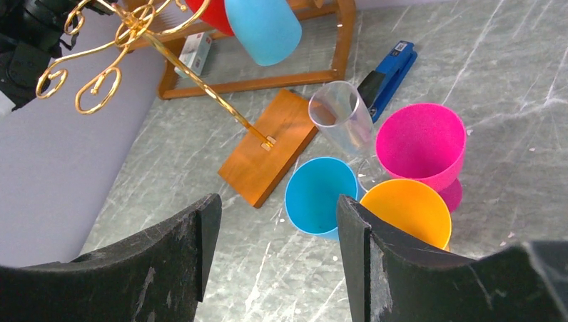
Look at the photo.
> What distance separates the point at (341, 218) from the camera?
a. 13.1cm
b. 26.6cm
c. 18.7cm
a
> Let me check the distance from the point at (95, 162) to the point at (363, 288).
a. 57.7cm
b. 171.3cm
c. 82.9cm
d. 119.2cm
c
> nearer the camera? the point at (95, 162) or the point at (230, 168)
a. the point at (95, 162)
b. the point at (230, 168)
b
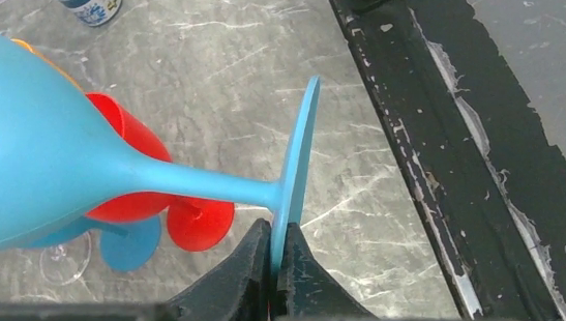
> What distance separates the point at (227, 207) from the camera?
a. 43.4cm
b. 21.6cm
a
> Let me check the distance from the point at (227, 207) to the point at (348, 233).
a. 6.6cm
b. 12.2cm
b
> nearer the camera? the point at (202, 65) or the point at (261, 162)
a. the point at (202, 65)
b. the point at (261, 162)
b
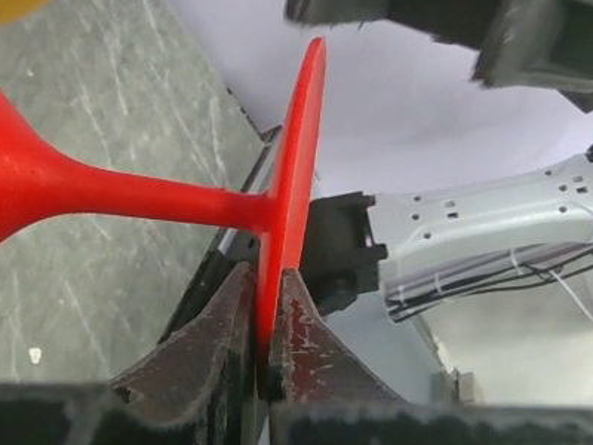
> What distance separates the point at (495, 117) from the camera?
a. 75.4cm
b. 138.6cm
a
> Let me check the distance from the point at (119, 91) to the point at (495, 117).
a. 177.0cm
b. 356.5cm
c. 87.9cm
d. 43.6cm
d
> nearer the camera? the point at (40, 95) or the point at (24, 189)
a. the point at (24, 189)
b. the point at (40, 95)
a
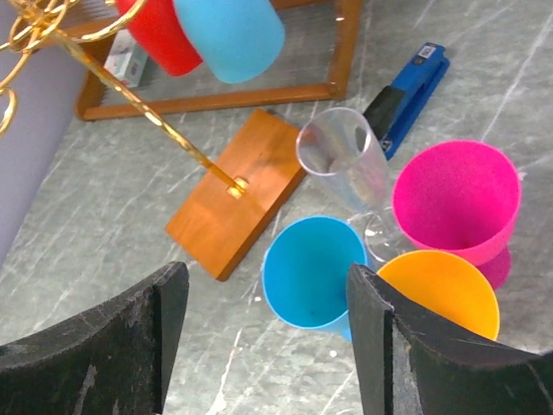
> What distance separates the point at (312, 147) from the camera?
a. 45.4cm
b. 31.9cm
c. 64.5cm
b
> Let me check the distance from the point at (440, 164) to the point at (441, 29).
a. 15.7cm
b. 30.2cm
b
> nearer the camera? the point at (288, 73) or the point at (79, 15)
a. the point at (288, 73)
b. the point at (79, 15)
a
